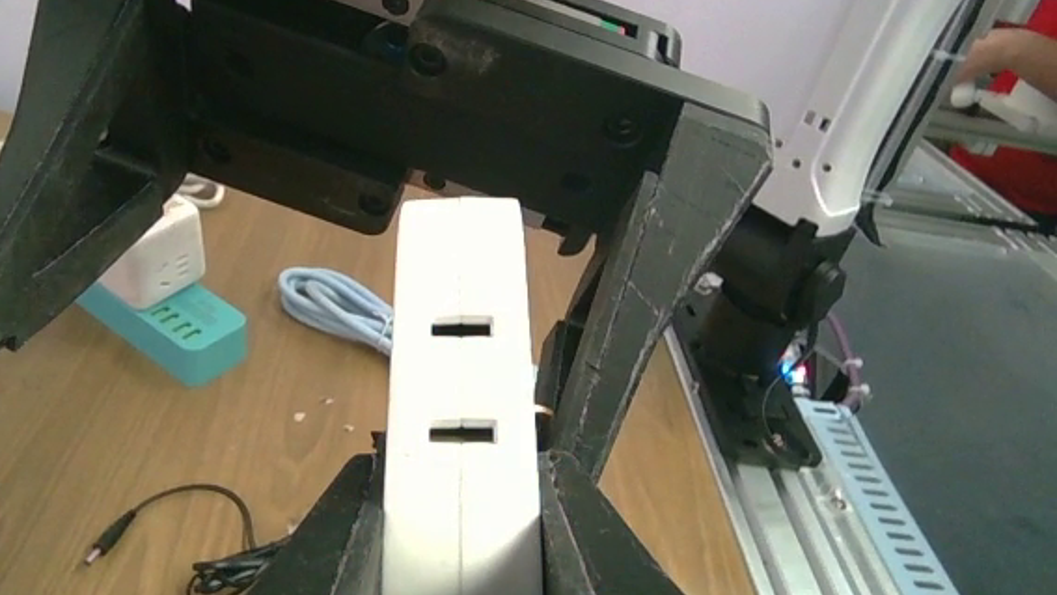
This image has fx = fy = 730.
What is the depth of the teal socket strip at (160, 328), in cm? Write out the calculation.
Actual size ~ 5.2 cm
Endpoints: (143, 352), (193, 286)
Size in the image = sqrt((193 - 143)**2 + (352 - 286)**2) = 83 px
Depth = focal length * actual size / size in the image = 730 * 5.2 / 83 = 45.7 cm
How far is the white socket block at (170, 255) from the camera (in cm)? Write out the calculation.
Actual size ~ 6.7 cm
Endpoints: (129, 303), (200, 221)
Size in the image = sqrt((200 - 129)**2 + (303 - 221)**2) = 108 px
Depth = focal length * actual size / size in the image = 730 * 6.7 / 108 = 45.3 cm
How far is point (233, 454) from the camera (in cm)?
42.4
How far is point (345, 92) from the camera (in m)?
0.158
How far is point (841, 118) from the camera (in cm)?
43.7
